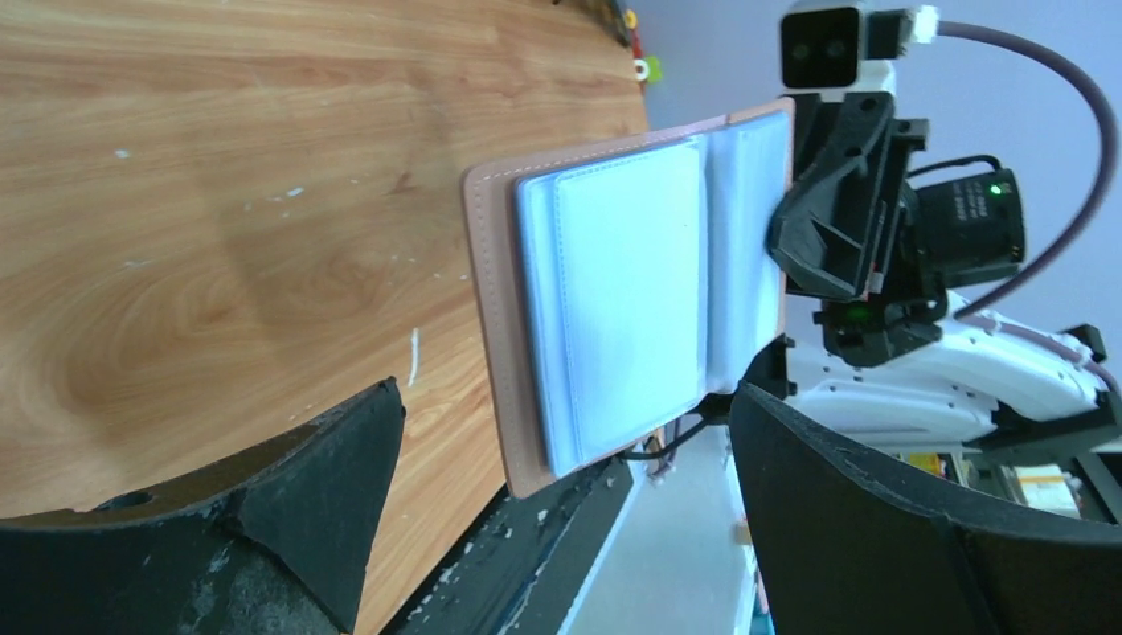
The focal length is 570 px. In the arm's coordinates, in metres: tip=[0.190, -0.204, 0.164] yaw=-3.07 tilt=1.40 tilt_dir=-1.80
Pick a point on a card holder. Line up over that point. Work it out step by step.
Card holder: at (648, 267)
Where the gripper would land: (487, 399)
Offset right in the picture ≈ 0.026 m
Offset up in the picture ≈ 0.042 m
Picture right, in the arm's axes = (cos(yaw), sin(yaw)) = (cos(-3.07), sin(-3.07)) = (-0.997, -0.072)
Picture up, in the arm's axes = (-sin(yaw), cos(yaw)) = (0.072, -0.997)
Move = offset right × picture right + offset up × picture up = 0.026 × (-0.997, -0.072) + 0.042 × (0.072, -0.997) = (-0.023, -0.044) m
Goal = tip + move = (0.190, -0.204) + (-0.023, -0.044) = (0.167, -0.248) m
Distance to move = √((-0.023)² + (-0.044)²) = 0.050 m
Lined up already (within 0.02 m)? 0.050 ≥ 0.02, so no
